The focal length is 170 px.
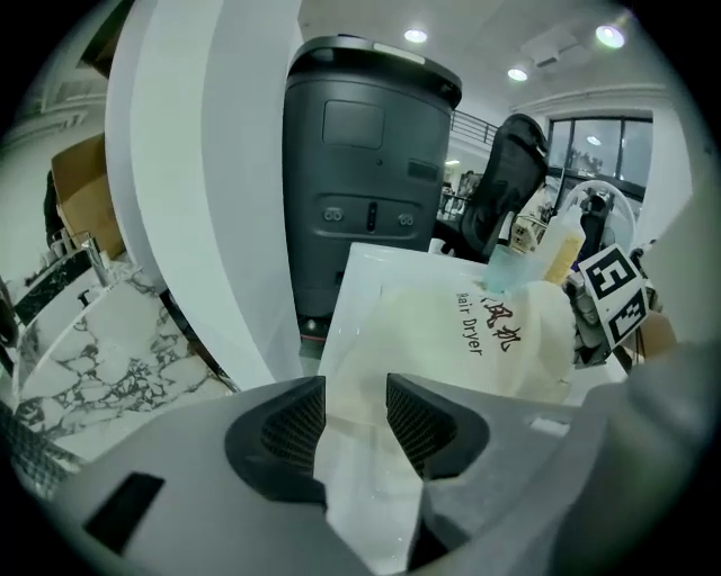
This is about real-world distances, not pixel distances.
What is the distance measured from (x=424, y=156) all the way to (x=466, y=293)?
41.3 centimetres

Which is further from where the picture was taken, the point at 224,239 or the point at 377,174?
the point at 377,174

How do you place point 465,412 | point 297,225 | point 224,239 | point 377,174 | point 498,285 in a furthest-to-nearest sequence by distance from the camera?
point 297,225
point 377,174
point 498,285
point 224,239
point 465,412

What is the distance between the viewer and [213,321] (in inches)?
11.93

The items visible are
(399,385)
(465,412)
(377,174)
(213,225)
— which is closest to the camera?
(465,412)

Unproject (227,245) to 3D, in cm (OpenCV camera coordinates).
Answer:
(-21.0, -6.9, 22.4)

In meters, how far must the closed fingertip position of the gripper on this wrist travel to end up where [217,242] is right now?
0.27

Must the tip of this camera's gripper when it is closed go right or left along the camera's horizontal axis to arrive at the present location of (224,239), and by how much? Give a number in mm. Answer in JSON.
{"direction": "left", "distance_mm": 216}

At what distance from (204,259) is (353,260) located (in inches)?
10.55

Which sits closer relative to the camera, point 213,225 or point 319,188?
point 213,225

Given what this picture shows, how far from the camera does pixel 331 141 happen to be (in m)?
0.35

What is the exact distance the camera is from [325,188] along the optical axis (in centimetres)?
42.0

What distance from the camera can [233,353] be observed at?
1.231 ft

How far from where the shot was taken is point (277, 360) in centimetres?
46.8

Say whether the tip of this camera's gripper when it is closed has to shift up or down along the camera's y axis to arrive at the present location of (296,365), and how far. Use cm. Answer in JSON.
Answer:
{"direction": "down", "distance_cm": 26.5}

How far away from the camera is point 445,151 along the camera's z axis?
428mm

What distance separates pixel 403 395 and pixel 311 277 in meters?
0.53

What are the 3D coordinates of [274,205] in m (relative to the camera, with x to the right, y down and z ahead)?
(-0.198, -0.196, 0.346)

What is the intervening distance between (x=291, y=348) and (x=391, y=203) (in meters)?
0.60

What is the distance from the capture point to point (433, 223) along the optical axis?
56.4 cm

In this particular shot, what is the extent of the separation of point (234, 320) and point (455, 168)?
20.144 feet

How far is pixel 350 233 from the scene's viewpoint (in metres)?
0.50

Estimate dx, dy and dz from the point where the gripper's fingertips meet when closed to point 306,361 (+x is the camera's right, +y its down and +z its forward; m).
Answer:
(-0.239, 0.263, 0.582)

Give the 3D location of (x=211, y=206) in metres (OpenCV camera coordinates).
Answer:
(-0.204, -0.114, 0.175)

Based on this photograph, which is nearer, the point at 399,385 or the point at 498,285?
the point at 399,385

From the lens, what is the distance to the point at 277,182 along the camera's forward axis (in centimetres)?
33.5

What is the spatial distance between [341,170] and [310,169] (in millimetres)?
84
